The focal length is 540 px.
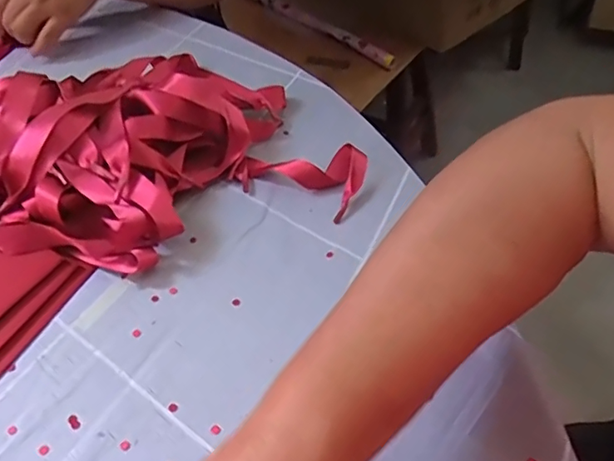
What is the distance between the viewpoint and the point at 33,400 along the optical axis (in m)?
0.328

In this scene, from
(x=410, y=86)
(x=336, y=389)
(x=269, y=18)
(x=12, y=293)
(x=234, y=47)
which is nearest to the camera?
(x=336, y=389)

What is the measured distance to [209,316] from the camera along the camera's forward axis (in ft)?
1.199

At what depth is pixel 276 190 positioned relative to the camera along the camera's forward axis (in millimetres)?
444

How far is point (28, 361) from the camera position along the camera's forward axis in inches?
13.61

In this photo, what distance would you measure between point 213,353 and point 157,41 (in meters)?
0.451

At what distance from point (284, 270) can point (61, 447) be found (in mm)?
178

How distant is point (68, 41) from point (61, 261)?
389mm

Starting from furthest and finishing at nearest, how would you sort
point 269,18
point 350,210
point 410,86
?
point 410,86 → point 269,18 → point 350,210

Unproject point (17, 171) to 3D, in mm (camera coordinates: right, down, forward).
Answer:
(-213, -43, 394)

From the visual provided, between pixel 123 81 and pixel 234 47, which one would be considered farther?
pixel 234 47

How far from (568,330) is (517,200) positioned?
122.6cm

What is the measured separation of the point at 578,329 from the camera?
129.9 cm

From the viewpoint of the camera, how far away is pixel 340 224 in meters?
0.418

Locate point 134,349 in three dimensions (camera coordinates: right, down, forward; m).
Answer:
(-0.112, 0.077, 0.348)

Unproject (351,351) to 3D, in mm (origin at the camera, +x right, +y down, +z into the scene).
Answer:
(17, 46, 205)

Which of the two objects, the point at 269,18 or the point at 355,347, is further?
the point at 269,18

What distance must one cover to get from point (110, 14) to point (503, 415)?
64.8 centimetres

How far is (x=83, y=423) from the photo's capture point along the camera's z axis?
316mm

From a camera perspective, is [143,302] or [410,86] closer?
[143,302]

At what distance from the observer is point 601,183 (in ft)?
0.793

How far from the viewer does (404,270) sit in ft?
0.721

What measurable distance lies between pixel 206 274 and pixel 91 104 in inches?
6.68
